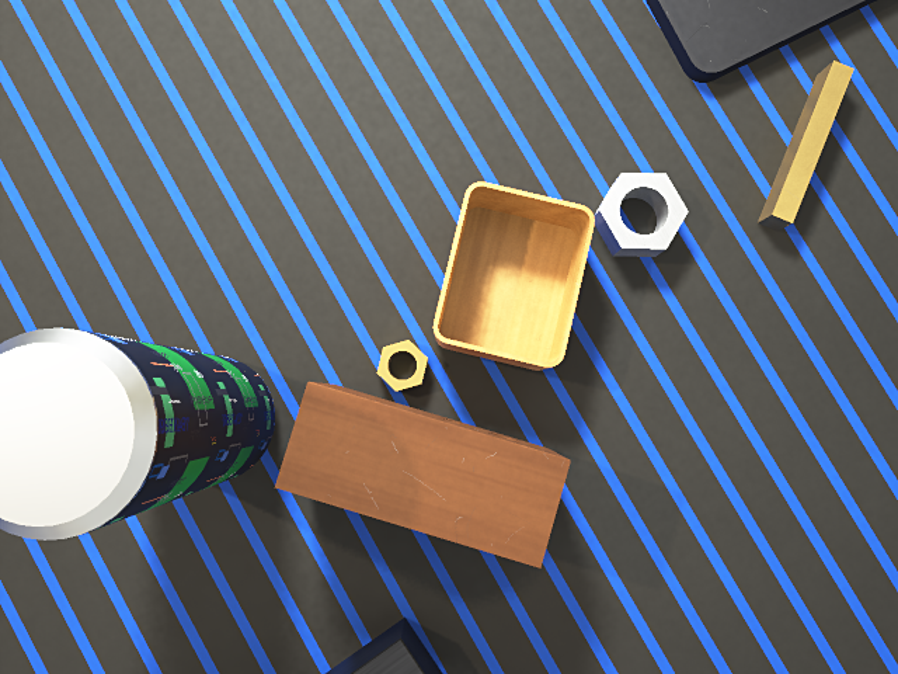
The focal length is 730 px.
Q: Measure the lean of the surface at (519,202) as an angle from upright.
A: Approximately 0°
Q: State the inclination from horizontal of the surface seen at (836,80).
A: Approximately 0°
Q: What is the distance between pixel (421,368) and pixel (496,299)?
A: Approximately 44 mm
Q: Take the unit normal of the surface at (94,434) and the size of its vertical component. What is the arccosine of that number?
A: Approximately 0°
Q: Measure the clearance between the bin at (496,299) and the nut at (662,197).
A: Approximately 8 mm
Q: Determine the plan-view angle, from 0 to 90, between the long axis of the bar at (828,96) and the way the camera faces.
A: Approximately 23°
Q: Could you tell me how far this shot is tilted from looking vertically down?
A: Approximately 5°
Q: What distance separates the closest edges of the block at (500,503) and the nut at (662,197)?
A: Approximately 88 mm
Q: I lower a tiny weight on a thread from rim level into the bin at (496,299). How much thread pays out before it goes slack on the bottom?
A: Approximately 32 mm
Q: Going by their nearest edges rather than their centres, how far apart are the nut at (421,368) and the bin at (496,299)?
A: Approximately 8 mm
